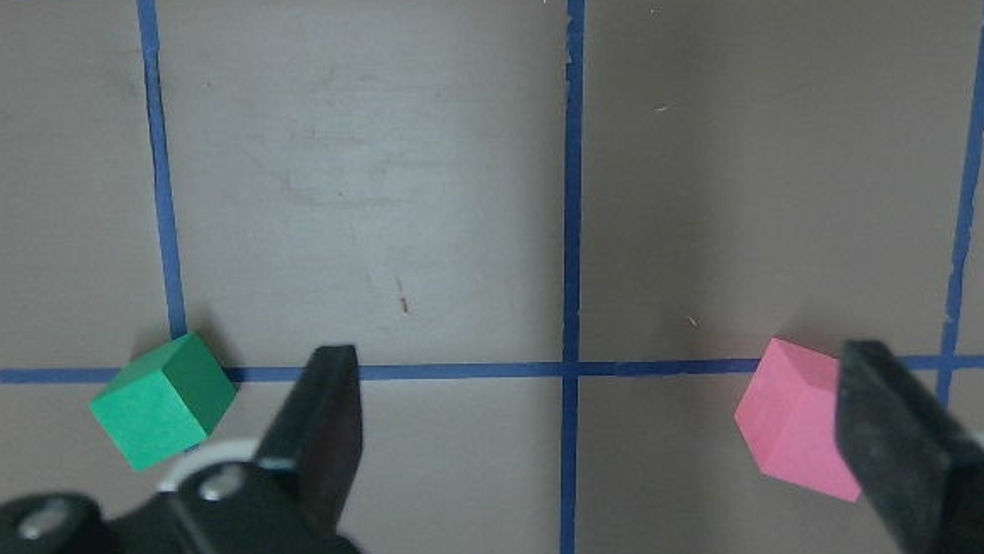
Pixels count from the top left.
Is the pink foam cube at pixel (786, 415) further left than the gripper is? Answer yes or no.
no
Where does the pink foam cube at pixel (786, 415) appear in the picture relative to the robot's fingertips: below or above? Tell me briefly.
The pink foam cube at pixel (786, 415) appears below the robot's fingertips in the picture.
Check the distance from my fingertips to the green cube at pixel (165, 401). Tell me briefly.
Around 0.366 metres to the green cube at pixel (165, 401).
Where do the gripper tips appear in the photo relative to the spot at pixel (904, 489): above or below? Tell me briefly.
In the photo, the gripper tips are above the spot at pixel (904, 489).
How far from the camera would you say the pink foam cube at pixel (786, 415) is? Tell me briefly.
Depth: 0.447 metres.
